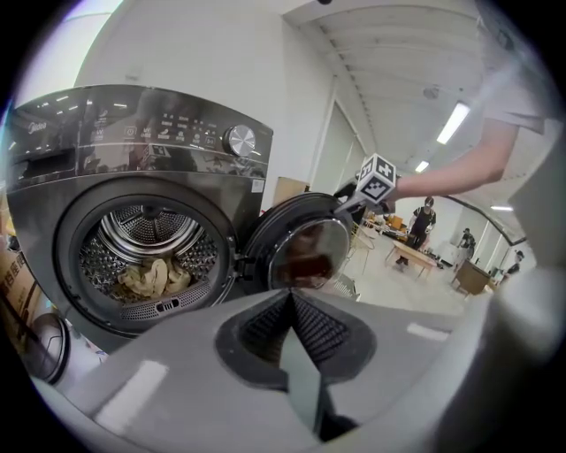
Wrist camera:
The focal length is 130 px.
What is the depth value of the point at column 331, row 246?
roughly 17.4in
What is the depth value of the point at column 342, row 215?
roughly 15.8in
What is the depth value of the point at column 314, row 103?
roughly 49.2in
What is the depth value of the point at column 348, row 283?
roughly 31.5in
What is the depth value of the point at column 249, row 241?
roughly 12.9in
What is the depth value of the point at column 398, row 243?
roughly 89.0in
